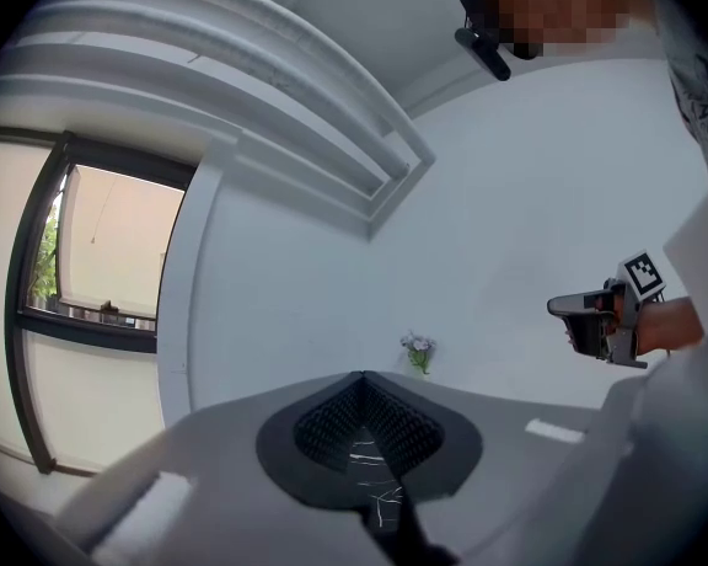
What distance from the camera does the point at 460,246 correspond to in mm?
795

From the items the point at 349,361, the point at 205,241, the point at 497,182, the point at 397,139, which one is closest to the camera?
the point at 205,241

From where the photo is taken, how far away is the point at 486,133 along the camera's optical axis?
2.342ft

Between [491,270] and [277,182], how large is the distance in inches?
41.74

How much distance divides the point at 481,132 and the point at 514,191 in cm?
45.7

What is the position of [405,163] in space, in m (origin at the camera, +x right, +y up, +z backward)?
(0.321, 0.777, -1.048)

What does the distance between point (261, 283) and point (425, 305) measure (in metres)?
0.771

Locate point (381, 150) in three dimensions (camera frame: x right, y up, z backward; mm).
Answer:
(149, 755, -918)

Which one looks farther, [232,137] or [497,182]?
[497,182]

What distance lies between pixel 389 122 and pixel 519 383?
1285mm

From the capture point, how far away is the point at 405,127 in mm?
742

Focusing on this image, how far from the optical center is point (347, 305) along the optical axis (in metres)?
1.060

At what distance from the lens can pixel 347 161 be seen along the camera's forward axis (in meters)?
1.032

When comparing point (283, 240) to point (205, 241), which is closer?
point (205, 241)

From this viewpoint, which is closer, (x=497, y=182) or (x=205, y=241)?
(x=205, y=241)

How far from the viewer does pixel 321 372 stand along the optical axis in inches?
35.15

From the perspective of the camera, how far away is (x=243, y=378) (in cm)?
64.2

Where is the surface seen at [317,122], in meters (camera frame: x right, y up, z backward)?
(-0.199, 0.836, -0.785)

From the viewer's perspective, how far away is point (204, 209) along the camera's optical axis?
556mm

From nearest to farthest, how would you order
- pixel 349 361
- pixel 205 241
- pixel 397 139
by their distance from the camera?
pixel 205 241 → pixel 349 361 → pixel 397 139

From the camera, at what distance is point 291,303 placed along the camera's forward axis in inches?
32.65

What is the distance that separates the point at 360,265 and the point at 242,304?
715 mm

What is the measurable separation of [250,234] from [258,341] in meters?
0.445
